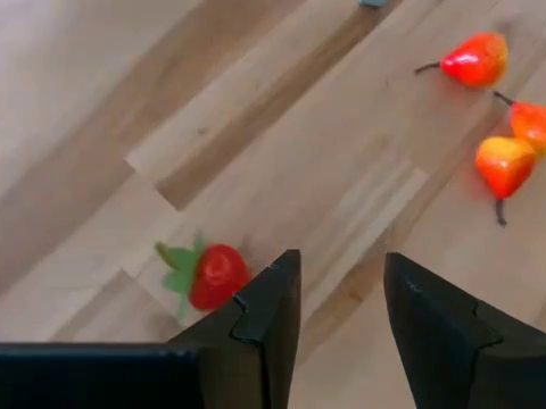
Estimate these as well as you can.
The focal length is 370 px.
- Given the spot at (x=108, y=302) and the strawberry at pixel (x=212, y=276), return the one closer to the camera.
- the strawberry at pixel (x=212, y=276)
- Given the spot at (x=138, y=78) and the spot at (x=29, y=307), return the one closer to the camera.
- the spot at (x=29, y=307)
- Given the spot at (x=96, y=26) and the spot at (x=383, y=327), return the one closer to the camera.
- the spot at (x=383, y=327)
